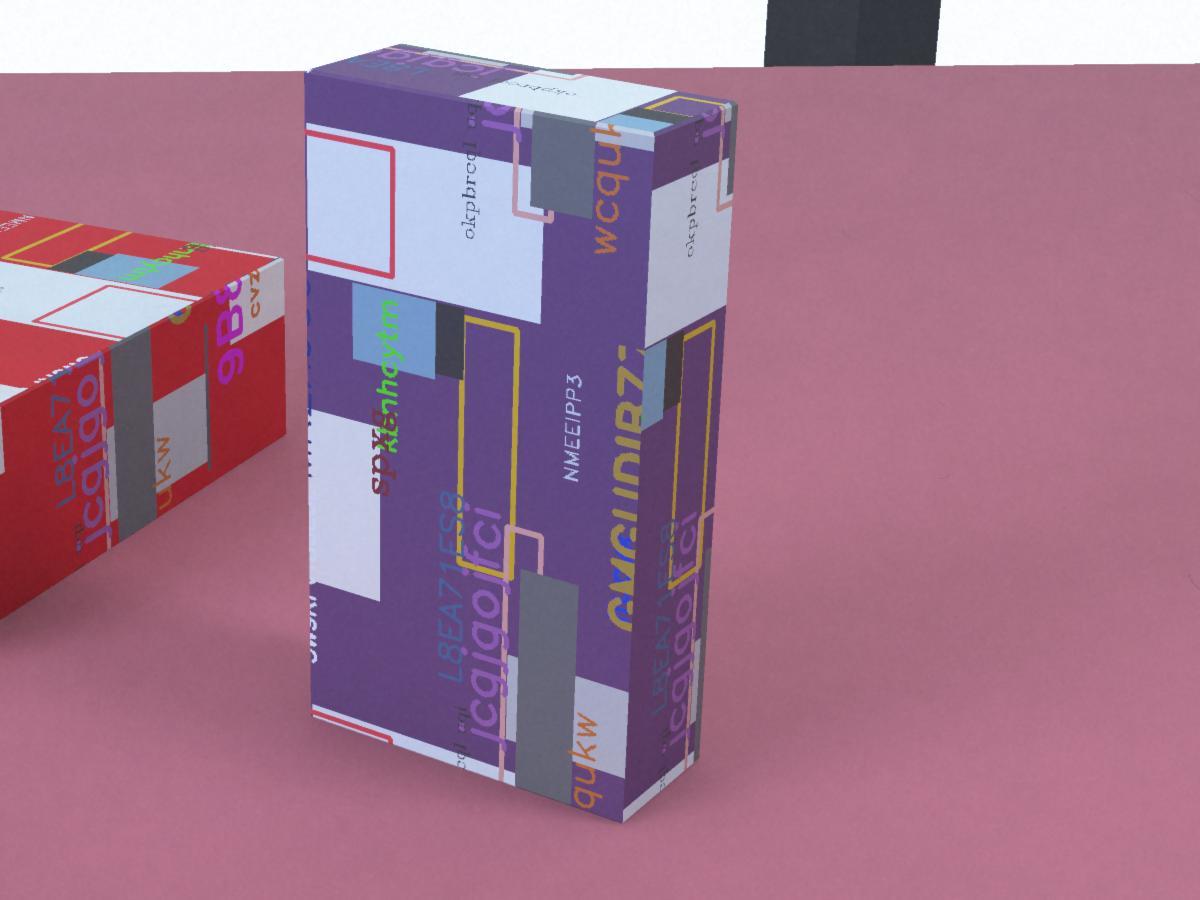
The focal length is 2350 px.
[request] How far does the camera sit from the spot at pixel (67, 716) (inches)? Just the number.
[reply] 23.6
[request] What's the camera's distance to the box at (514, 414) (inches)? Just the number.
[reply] 21.2
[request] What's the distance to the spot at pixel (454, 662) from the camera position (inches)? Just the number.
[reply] 22.5
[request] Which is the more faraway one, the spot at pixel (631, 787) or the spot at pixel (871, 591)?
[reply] spot at pixel (871, 591)
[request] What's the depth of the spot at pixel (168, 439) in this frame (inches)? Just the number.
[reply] 28.0
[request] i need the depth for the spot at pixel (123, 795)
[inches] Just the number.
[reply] 22.2
